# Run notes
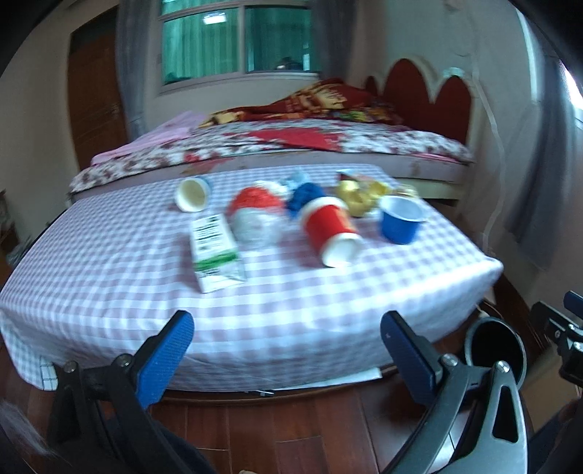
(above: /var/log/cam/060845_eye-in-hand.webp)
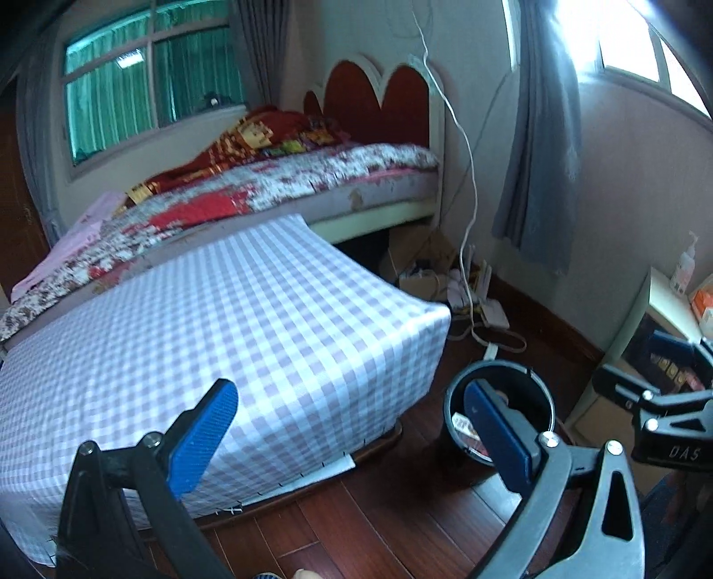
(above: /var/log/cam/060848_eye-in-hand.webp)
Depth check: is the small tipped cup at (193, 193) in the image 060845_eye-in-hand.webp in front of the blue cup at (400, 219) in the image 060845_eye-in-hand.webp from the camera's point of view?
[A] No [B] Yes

[A]

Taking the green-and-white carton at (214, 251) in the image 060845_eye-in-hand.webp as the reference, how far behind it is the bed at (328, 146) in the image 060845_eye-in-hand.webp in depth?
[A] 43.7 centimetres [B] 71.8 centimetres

[A]

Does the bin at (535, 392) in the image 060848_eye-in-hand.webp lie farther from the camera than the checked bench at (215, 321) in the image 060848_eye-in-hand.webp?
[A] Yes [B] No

[A]

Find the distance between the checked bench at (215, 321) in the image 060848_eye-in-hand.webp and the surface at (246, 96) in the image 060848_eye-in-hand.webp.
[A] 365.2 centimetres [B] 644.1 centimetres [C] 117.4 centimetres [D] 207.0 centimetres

[D]

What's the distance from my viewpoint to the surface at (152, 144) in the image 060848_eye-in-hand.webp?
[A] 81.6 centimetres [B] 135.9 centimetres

[B]

